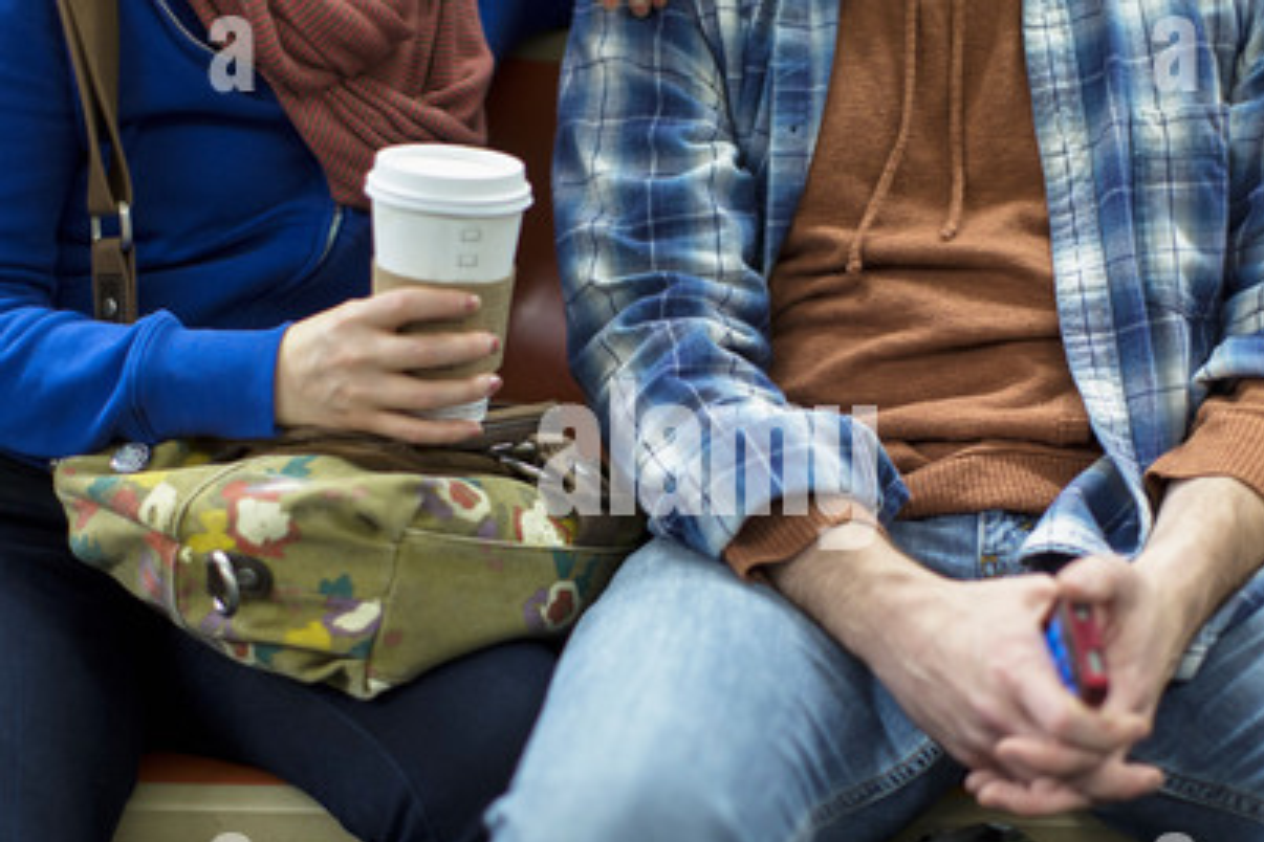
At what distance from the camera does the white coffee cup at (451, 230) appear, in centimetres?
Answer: Approximately 138.2 centimetres.
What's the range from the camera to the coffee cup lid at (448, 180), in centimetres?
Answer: Approximately 136.3 centimetres.
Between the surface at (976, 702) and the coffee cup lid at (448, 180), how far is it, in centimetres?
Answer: Approximately 41.4 centimetres.
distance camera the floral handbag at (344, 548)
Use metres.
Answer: Approximately 1.417 metres.
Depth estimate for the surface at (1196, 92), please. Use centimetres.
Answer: Approximately 159.7 centimetres.
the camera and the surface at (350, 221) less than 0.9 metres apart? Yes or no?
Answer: No.
